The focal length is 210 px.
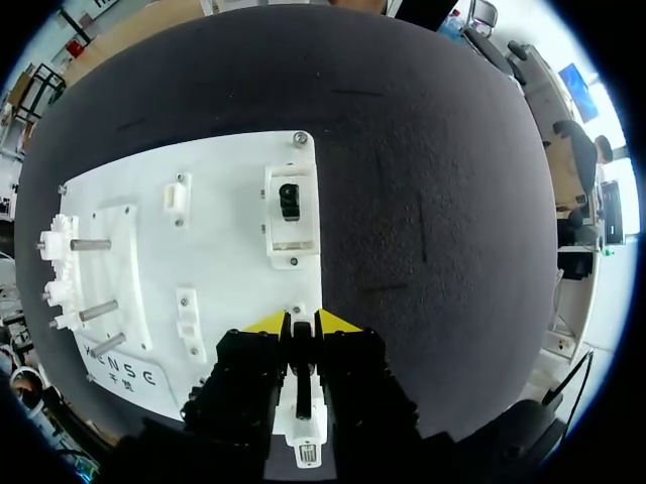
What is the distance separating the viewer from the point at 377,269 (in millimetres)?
147

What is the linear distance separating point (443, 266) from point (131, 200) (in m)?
0.259

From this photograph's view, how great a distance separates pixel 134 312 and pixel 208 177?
12.1 centimetres

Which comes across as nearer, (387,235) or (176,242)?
(176,242)

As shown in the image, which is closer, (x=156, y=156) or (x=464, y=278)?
(x=156, y=156)

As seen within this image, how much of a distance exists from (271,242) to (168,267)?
0.083 m

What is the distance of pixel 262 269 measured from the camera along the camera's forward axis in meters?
0.132

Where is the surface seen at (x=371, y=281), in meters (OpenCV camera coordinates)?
(0.043, 0.033, 0.147)

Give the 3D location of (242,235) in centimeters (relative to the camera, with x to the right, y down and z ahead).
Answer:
(-4.3, 0.0, 13.1)

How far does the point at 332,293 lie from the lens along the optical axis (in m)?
0.144

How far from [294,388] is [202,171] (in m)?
0.169

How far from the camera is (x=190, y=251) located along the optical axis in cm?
12.8

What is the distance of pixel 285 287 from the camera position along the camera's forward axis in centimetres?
13.3

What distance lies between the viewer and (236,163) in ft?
0.432

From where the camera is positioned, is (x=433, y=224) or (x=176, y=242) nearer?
(x=176, y=242)

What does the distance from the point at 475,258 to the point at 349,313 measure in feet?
0.433

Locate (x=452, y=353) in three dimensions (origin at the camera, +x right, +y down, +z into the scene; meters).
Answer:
(0.141, 0.118, 0.154)

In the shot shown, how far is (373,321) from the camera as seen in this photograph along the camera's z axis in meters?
0.146

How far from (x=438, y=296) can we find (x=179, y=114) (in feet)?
0.884

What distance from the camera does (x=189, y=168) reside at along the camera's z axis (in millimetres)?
129

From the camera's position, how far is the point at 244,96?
14.0cm
